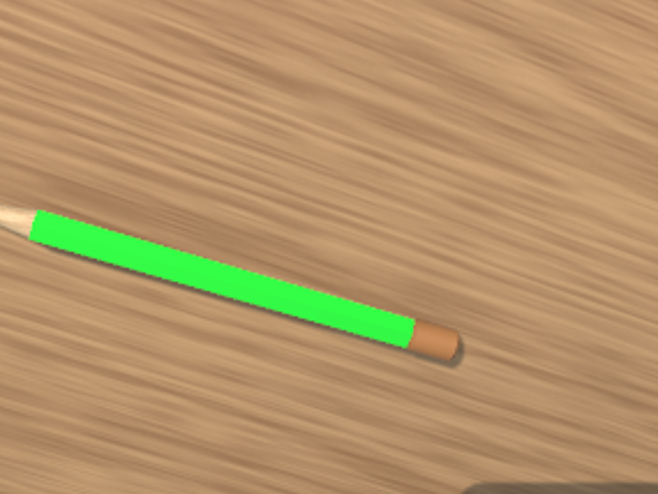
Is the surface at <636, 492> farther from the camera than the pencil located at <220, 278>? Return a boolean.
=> True
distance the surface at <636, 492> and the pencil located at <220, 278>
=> 11.8 cm.
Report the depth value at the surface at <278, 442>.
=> 23.0 cm.
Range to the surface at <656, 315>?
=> 21.1 cm.
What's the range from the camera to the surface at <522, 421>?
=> 22.6 cm.
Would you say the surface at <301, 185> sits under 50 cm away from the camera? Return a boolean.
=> True
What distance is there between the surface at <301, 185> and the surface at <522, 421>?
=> 8.0 cm.
